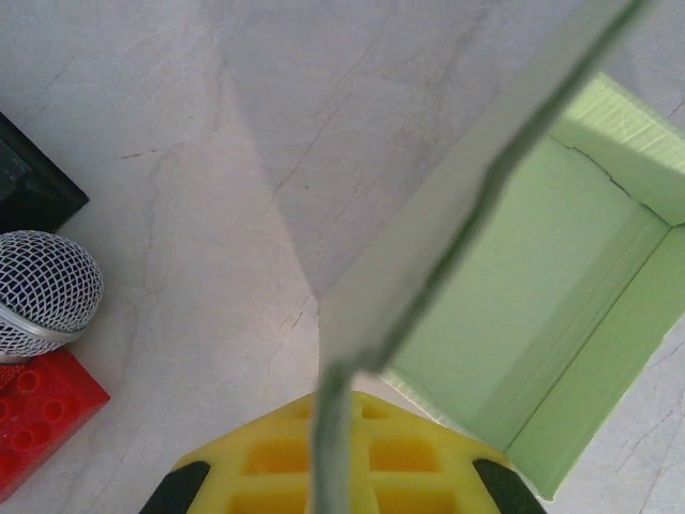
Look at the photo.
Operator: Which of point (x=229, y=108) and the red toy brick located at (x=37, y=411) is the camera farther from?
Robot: That's point (x=229, y=108).
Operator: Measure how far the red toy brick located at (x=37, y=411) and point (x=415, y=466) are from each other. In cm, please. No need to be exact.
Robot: Roughly 17 centimetres.
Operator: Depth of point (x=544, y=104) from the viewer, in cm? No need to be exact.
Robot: Around 20 centimetres.
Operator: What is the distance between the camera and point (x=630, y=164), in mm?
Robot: Looks like 183 millimetres.
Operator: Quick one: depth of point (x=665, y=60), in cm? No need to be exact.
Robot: That's 22 centimetres.
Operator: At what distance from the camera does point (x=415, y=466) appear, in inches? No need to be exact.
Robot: I'd say 3 inches.
